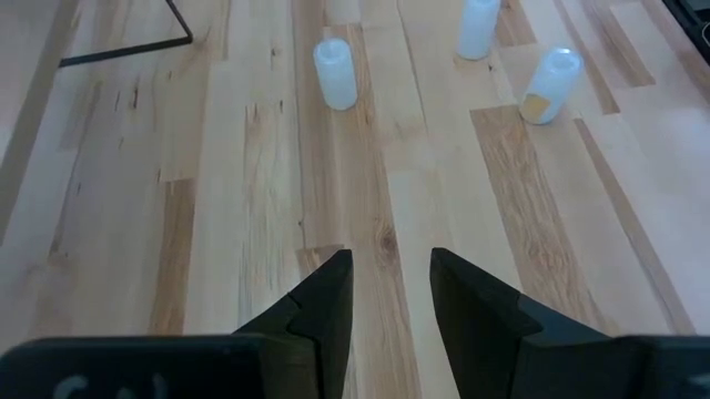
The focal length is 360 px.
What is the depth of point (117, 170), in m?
0.350
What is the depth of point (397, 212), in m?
0.305
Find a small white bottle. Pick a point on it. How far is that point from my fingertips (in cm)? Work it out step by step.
Where the fingertips would meet: pixel (391, 267), depth ≈ 11.0 cm
Small white bottle: pixel (560, 68), depth ≈ 28.4 cm
Ahead = object depth - fingertip depth = 28.4 - 11.0 = 17.4 cm
Right of the fingertips ≈ 15.1 cm
Down from the fingertips ≈ -12.8 cm
Total distance = √(ahead² + right² + down²) = √(17.4² + 15.1² + (-12.8)²) = 26.4 cm
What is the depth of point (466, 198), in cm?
30.6
